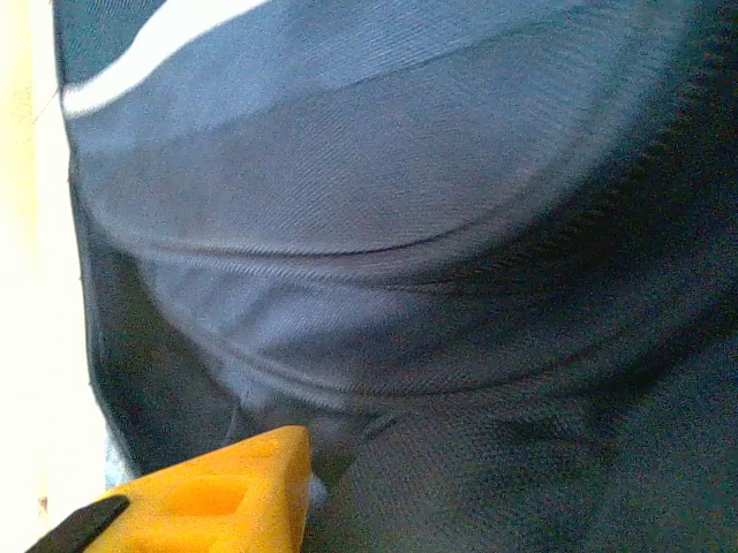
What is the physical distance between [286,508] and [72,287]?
486 mm

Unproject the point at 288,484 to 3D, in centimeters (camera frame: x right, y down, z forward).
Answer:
(-1.3, 3.2, 7.2)

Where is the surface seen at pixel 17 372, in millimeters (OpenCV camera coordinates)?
(-443, 115, 569)

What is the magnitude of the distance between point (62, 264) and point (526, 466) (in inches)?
21.37

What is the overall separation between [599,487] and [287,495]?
0.153 ft

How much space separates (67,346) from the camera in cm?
48.3

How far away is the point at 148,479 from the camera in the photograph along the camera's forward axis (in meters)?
0.069

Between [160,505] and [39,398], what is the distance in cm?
66.0

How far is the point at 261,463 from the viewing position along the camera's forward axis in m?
0.073

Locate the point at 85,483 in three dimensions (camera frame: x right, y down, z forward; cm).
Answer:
(-28.2, 20.1, 44.9)

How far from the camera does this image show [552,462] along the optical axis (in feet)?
0.237

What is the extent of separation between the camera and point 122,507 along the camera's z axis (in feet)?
0.202

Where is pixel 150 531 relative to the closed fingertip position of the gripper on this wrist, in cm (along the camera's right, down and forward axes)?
(-3.0, -0.3, -3.6)

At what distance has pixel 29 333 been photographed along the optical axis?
57.3cm

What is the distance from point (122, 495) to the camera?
0.211ft

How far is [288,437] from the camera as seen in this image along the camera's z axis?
0.083 m

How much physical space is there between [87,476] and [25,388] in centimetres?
21.2

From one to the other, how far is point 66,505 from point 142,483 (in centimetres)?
58.8

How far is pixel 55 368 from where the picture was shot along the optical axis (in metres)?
0.526
